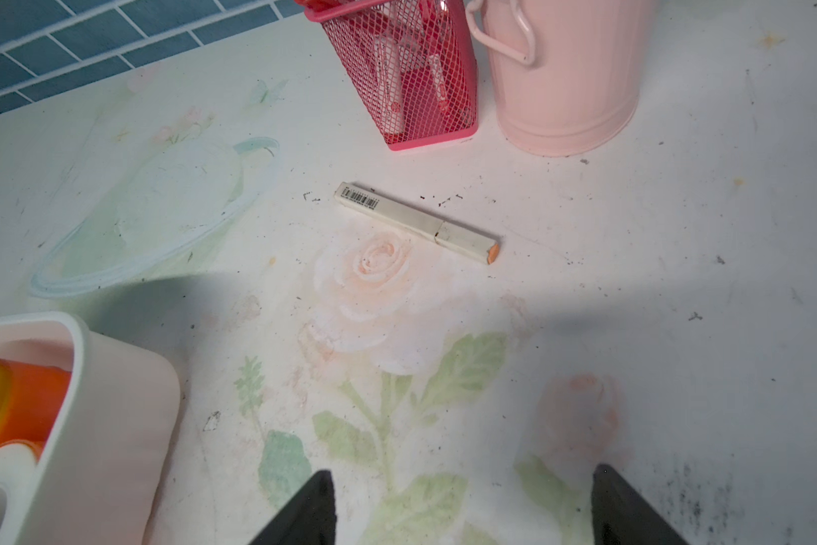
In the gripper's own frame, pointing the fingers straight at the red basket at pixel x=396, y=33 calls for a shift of 3.4 centimetres left and 12.2 centimetres up.
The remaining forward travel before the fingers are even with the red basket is 16.8 centimetres.
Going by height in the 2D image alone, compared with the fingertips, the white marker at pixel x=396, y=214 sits higher.
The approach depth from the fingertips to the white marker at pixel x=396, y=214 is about 16.3 centimetres.
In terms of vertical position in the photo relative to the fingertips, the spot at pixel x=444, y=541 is further down.
